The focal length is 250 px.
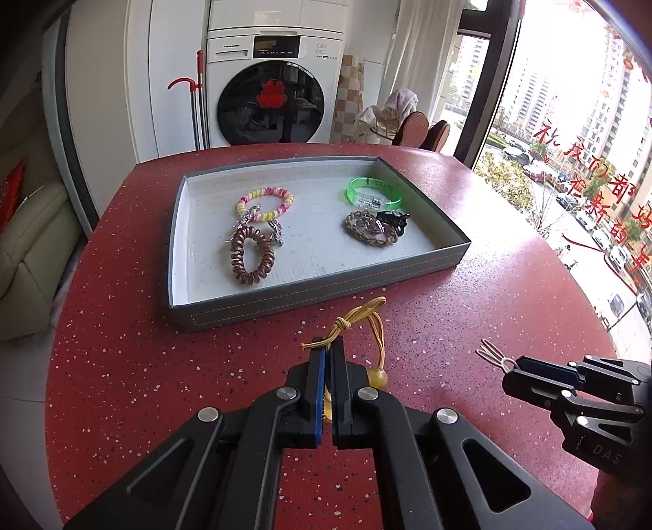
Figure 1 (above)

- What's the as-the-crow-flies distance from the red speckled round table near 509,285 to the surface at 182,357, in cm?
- 36.0 cm or so.
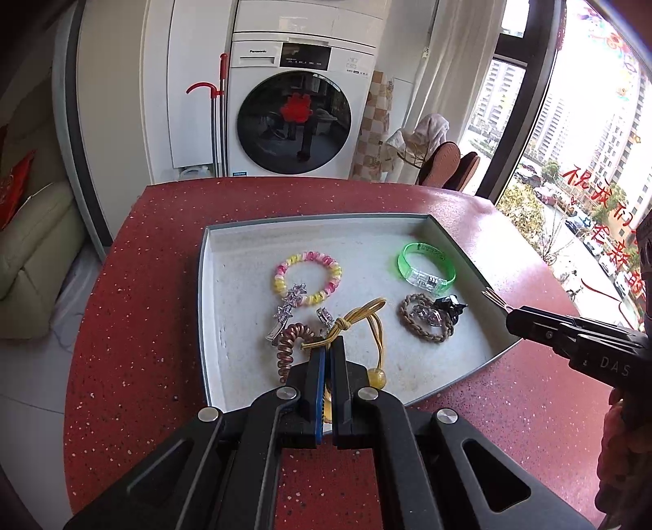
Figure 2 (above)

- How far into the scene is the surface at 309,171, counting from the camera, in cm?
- 112.8 cm.
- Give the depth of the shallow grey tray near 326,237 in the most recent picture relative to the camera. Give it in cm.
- Looks like 29.4 cm.
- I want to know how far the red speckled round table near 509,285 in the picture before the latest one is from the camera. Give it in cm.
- Maybe 26.1 cm.
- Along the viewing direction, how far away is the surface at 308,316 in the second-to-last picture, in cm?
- Estimated at 20.1 cm.
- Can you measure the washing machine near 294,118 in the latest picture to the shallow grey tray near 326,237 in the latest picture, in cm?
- The distance is about 88.2 cm.
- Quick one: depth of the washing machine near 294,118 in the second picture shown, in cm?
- Maybe 90.0 cm.
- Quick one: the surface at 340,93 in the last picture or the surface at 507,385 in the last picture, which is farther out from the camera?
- The surface at 340,93 in the last picture lies farther out.
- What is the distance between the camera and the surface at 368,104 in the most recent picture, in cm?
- 98.7 cm from the camera.
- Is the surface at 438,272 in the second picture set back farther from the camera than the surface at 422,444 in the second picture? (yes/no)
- yes
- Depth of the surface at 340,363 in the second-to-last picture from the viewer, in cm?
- 9.3 cm from the camera.
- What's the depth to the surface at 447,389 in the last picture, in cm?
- I'd estimate 19.7 cm.
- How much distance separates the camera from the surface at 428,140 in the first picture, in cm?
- Roughly 83.8 cm.
